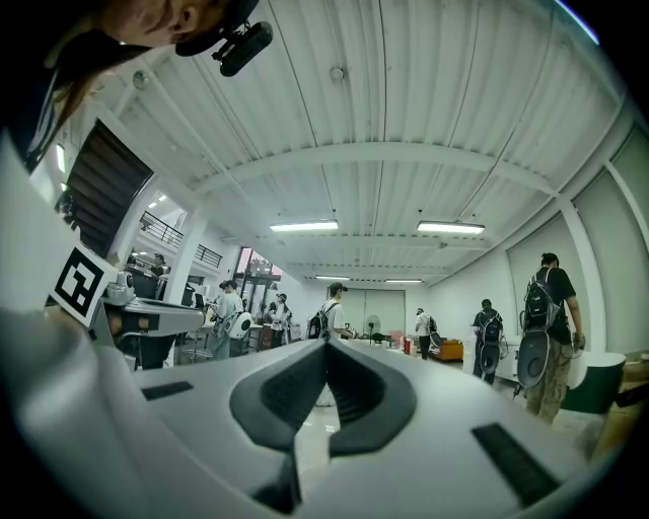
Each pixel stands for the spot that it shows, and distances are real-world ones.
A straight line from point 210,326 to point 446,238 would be 16.2 ft long.
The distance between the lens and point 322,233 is 11.2 ft.
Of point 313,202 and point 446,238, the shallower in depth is point 313,202.
